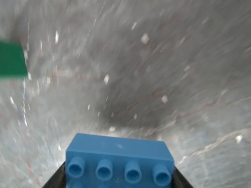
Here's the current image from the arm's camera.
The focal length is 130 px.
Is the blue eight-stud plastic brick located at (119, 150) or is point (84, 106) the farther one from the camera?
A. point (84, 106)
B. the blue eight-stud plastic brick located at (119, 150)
A
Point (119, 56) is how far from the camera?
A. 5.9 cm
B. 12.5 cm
B
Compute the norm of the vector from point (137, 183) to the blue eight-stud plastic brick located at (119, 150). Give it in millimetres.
20 mm
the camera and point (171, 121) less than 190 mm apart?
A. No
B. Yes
B
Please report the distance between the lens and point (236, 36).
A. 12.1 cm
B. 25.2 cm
A
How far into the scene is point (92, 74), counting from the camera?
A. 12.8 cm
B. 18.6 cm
A
